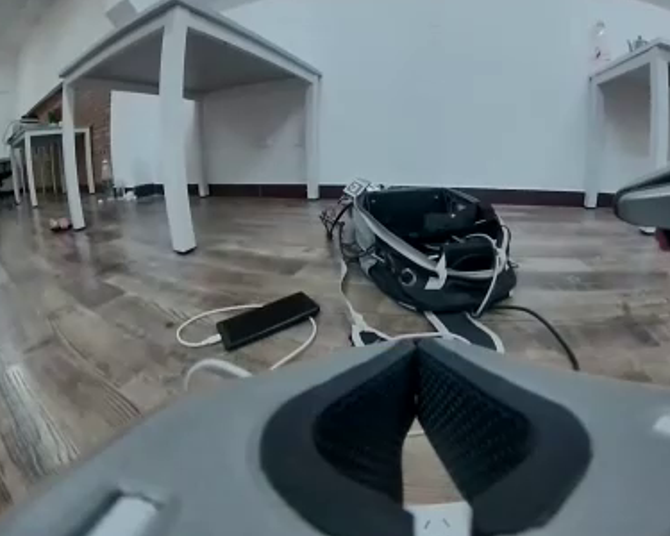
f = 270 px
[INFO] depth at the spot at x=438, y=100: 1.2 metres
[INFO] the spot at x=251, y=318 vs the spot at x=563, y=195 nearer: the spot at x=251, y=318
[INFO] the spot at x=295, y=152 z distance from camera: 1.6 metres
